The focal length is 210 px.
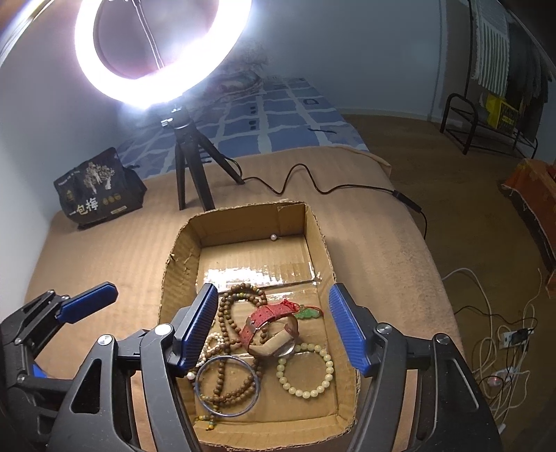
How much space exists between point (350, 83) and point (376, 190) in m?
1.348

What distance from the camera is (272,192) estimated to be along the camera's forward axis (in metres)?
0.377

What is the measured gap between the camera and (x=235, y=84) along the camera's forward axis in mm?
805

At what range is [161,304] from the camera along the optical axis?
0.631 feet

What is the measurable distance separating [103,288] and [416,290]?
0.340 m

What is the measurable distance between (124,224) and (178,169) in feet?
0.649

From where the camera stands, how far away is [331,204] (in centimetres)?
34.1

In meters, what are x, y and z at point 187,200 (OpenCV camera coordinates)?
(-0.170, -0.060, 0.397)

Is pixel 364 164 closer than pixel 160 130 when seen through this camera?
Yes

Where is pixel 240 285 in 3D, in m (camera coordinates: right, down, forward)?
(-0.040, 0.067, 0.253)

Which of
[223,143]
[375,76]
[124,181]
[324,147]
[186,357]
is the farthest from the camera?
[375,76]

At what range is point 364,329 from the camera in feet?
0.248

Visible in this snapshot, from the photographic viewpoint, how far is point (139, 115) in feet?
2.655

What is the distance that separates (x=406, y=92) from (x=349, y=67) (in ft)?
1.710

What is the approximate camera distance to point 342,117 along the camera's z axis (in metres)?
0.604

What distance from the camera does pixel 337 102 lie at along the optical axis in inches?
52.17
